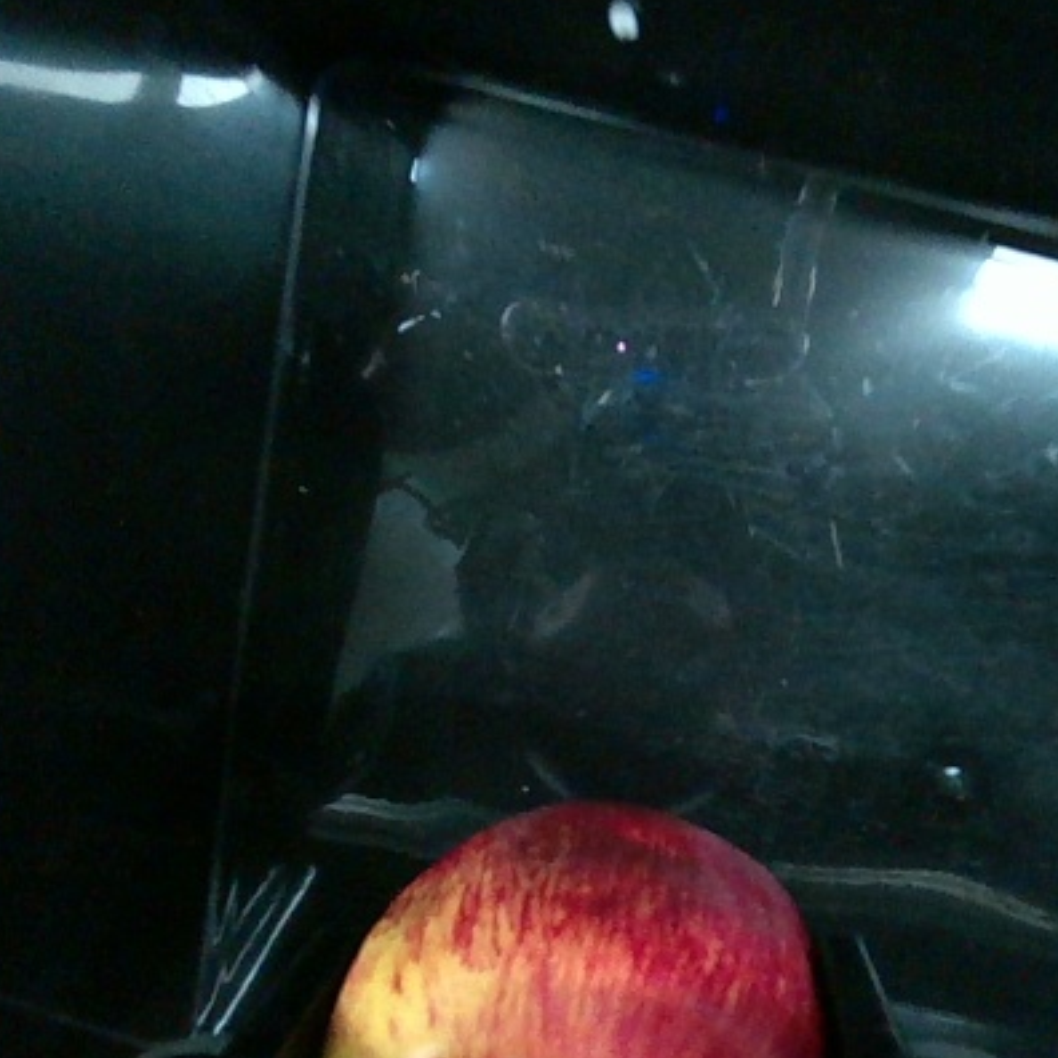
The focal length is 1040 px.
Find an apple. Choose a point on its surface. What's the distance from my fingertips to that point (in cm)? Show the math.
Where the fingertips would meet: at (587, 1009), depth ≈ 16.4 cm
Apple: at (575, 1045), depth ≈ 11.5 cm
Forward = object depth − fingertip depth = 11.5 − 16.4 = -4.9 cm
Right of the fingertips ≈ 0.2 cm
Down from the fingertips ≈ -1.4 cm
Distance = √(forward² + right² + down²) = √((-4.9)² + 0.2² + (-1.4)²) = 5.1 cm
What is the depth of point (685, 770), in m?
0.216
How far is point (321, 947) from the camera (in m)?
0.147
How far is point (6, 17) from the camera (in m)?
0.112
